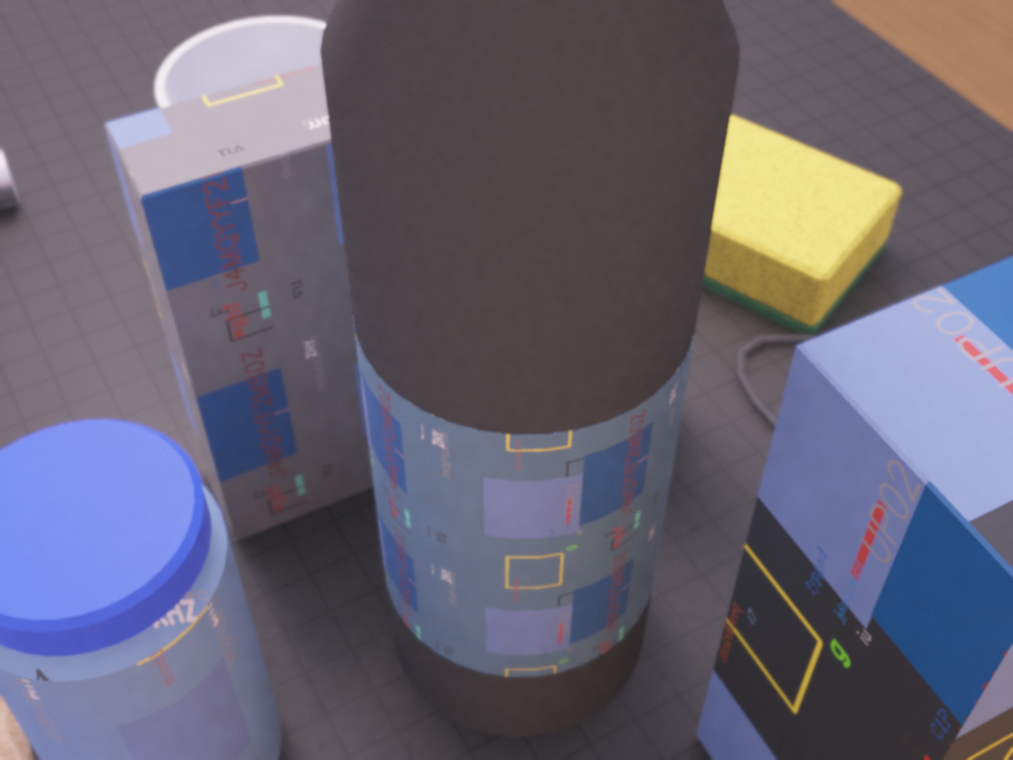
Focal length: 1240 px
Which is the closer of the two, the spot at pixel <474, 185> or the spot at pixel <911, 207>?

spot at pixel <474, 185>

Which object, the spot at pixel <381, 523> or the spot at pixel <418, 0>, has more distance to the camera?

spot at pixel <381, 523>

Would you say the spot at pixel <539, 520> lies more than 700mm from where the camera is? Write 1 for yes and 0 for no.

0

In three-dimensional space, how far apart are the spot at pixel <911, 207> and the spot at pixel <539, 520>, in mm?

345

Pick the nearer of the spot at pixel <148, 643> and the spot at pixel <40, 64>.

spot at pixel <148, 643>

